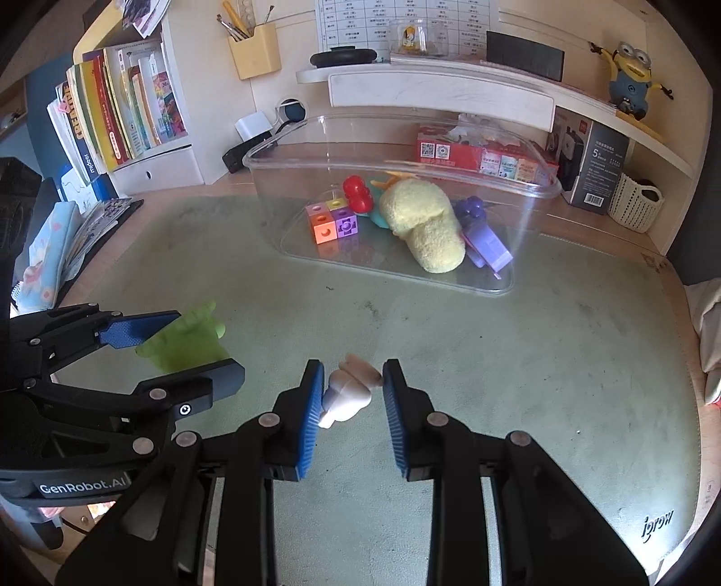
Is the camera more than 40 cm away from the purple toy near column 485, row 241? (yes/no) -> no
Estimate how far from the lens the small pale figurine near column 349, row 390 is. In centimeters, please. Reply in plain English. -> Roughly 11 cm.
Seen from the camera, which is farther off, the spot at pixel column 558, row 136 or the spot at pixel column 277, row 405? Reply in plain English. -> The spot at pixel column 558, row 136 is further away.
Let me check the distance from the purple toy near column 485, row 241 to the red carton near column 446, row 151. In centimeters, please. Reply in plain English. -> Around 22 cm, point to point.
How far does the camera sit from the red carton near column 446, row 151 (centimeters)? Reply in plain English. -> The camera is 32 cm from the red carton near column 446, row 151.
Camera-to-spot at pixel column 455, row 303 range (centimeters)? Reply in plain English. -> The camera is 20 cm from the spot at pixel column 455, row 303.
